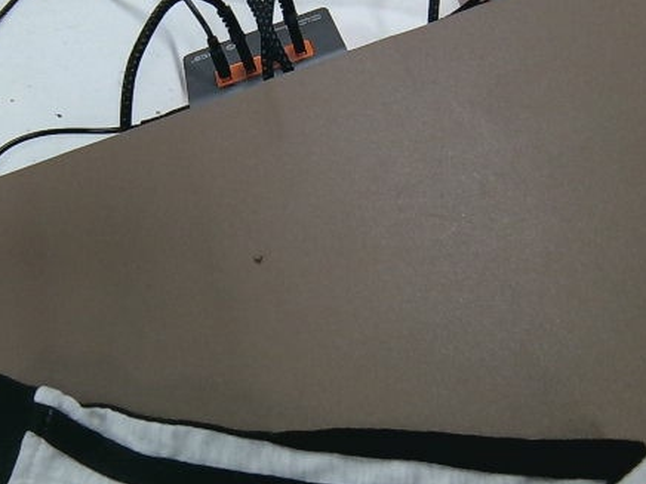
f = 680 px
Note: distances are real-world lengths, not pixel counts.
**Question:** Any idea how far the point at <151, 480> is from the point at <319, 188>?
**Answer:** 12.4 cm.

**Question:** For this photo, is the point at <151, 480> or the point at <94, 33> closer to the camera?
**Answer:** The point at <151, 480>.

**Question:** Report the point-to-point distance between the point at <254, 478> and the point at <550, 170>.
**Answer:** 15.3 cm.

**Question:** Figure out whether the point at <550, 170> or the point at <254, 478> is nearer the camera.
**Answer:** The point at <254, 478>.

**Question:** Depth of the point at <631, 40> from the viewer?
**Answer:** 27.7 cm.

